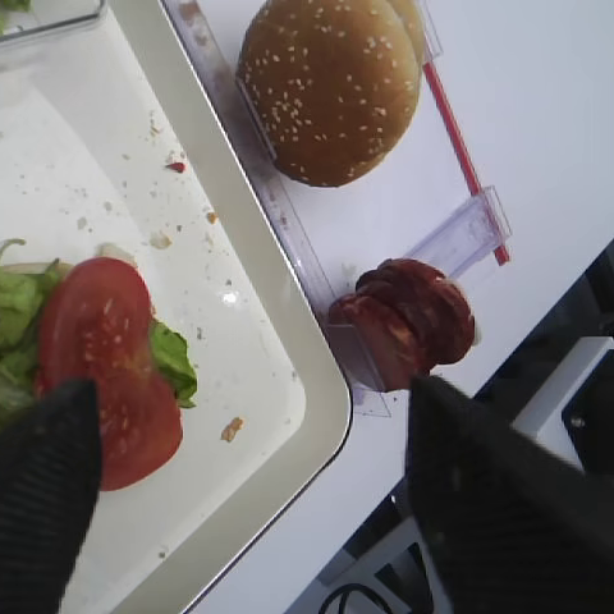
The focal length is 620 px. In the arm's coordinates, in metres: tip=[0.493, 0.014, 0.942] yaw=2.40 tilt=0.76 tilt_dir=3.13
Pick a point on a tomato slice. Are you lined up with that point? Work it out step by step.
Tomato slice: at (94, 326)
Where the gripper would land if it went straight down: (23, 384)
Offset right in the picture ≈ 0.010 m
Offset up in the picture ≈ 0.021 m
Picture right, in the arm's axes = (cos(yaw), sin(yaw)) = (cos(2.40), sin(2.40)) = (-0.737, 0.675)
Picture up, in the arm's axes = (-sin(yaw), cos(yaw)) = (-0.675, -0.737)
Move = offset right * picture right + offset up * picture up = 0.010 * (-0.737, 0.675) + 0.021 * (-0.675, -0.737) = (-0.022, -0.009) m
New position = tip + move = (0.493, 0.014) + (-0.022, -0.009) = (0.471, 0.005) m
Distance to move = sqrt((-0.022)^2 + (-0.009)^2) = 0.024 m
Lined up (within 0.02 m)? 0.024 >= 0.02, so no
